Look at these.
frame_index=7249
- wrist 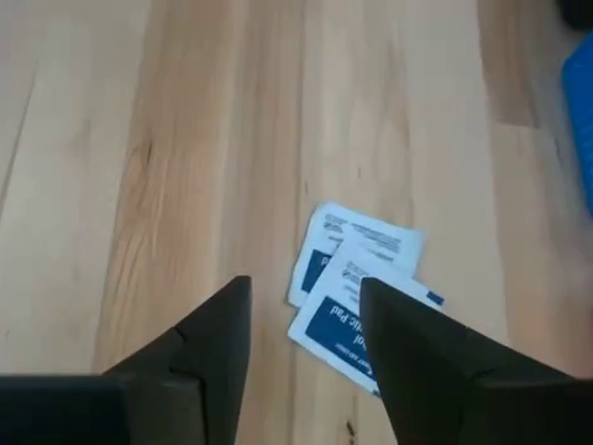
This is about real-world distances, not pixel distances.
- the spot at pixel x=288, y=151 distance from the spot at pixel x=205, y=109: 0.04 m
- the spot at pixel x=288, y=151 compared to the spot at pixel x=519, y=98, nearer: The spot at pixel x=288, y=151
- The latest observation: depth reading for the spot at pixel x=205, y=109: 0.18 m
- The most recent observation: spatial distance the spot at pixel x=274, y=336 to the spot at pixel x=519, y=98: 0.18 m
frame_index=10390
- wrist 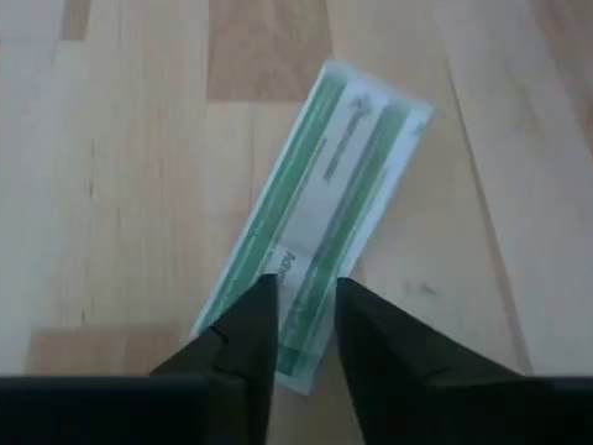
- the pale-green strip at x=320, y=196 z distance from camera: 0.09 m
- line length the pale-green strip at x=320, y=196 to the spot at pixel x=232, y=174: 0.02 m
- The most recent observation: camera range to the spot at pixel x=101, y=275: 0.07 m
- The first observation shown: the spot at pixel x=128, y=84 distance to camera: 0.18 m
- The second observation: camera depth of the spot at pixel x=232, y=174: 0.09 m
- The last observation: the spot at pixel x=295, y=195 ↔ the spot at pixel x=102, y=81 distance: 0.05 m
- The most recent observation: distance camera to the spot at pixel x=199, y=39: 0.10 m
